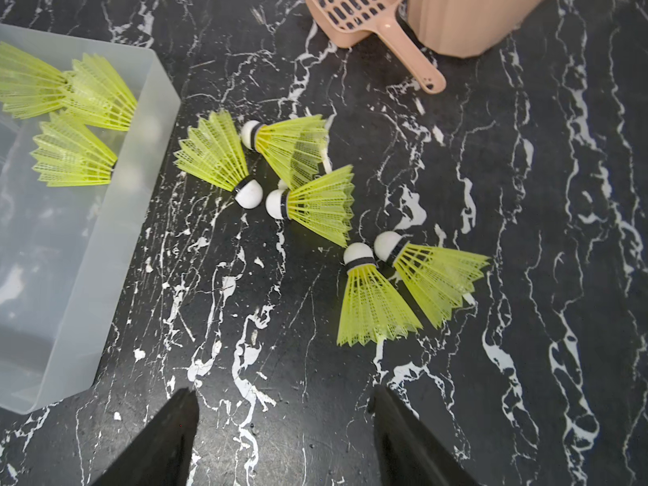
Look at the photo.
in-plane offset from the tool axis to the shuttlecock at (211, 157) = left by 6.7 centimeters and up by 4.6 centimeters
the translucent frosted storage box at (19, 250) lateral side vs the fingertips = left
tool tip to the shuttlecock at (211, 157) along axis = 18.4 centimeters
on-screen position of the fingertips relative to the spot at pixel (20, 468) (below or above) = above
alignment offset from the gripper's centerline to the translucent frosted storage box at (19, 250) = left by 27.1 centimeters and down by 3.8 centimeters
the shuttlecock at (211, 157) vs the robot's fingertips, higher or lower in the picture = higher
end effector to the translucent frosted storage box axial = 18.0 centimeters
